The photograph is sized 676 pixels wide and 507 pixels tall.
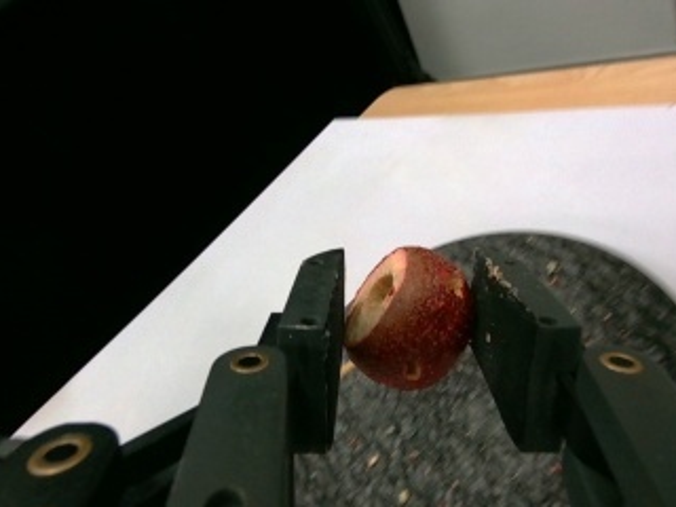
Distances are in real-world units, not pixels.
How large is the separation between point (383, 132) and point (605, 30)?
112.2 cm

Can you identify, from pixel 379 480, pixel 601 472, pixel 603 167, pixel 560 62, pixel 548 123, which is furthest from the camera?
pixel 560 62

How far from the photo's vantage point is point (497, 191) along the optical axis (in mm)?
339

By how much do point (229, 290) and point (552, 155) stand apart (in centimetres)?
32.3

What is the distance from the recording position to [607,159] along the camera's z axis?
11.63 inches

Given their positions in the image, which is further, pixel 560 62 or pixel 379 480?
pixel 560 62

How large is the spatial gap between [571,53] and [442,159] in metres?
1.235

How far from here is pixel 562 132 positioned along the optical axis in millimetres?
342

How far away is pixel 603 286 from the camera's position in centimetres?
21.4

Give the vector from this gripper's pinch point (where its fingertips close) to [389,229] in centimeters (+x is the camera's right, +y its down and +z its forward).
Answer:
(2.6, -2.7, 27.3)

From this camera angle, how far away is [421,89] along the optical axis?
0.610 meters

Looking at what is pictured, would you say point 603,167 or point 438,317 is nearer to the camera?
point 438,317

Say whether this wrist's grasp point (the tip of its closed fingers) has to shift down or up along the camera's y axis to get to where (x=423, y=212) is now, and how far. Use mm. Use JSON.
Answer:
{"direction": "up", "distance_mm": 40}

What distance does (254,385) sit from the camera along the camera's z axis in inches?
2.51

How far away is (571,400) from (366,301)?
0.144ft

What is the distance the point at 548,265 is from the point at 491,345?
0.583ft

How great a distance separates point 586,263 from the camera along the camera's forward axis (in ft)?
0.744

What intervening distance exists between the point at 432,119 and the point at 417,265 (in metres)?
0.423

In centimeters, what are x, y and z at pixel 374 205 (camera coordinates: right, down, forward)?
(3.5, -4.4, 42.7)

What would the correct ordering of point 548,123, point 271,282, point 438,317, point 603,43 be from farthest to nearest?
point 603,43 > point 271,282 > point 548,123 > point 438,317

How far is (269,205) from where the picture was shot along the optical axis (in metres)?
0.569

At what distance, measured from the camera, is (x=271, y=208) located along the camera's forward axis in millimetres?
559

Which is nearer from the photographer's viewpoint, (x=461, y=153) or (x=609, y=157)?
(x=609, y=157)

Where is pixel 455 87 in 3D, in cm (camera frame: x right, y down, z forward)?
(14.6, -20.6, 55.9)

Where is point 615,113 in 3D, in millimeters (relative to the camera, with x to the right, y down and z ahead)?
(205, -104, 321)

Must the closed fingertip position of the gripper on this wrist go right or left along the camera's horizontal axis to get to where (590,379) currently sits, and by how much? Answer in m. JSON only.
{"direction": "right", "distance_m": 0.017}

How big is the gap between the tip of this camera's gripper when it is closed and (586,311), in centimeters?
14.8
